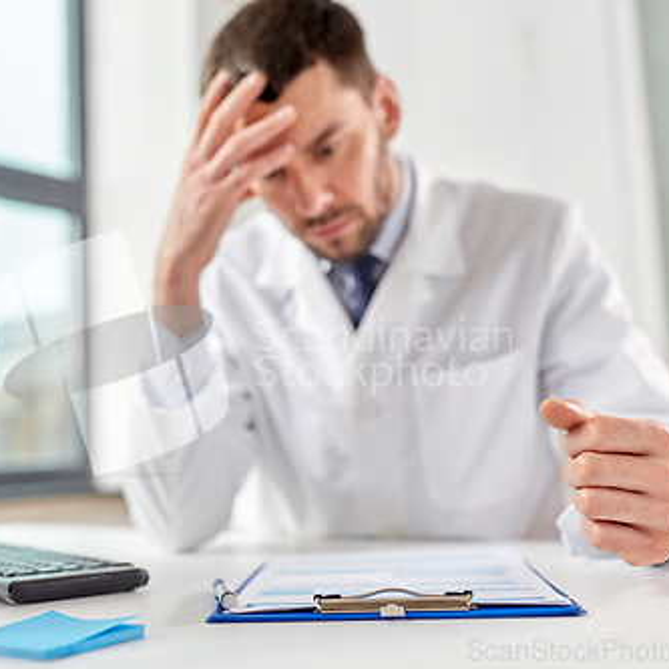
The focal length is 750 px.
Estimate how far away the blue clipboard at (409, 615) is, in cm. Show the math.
Edge pixels: (208, 615), (576, 601)
Actual size across the line of sight ≈ 22.5 cm
Apparent size = √((576 − 208)² + (615 − 601)²) = 368 px
Depth = focal length × actual size ÷ apparent size = 750 × 22.5 ÷ 368 = 45.9 cm
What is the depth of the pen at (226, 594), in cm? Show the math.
Edge pixels: (221, 578), (221, 610)
Actual size across the line of sight ≈ 2.1 cm
Apparent size = 610 − 578 = 32 px
Depth = focal length × actual size ÷ apparent size = 750 × 2.1 ÷ 32 = 49.2 cm
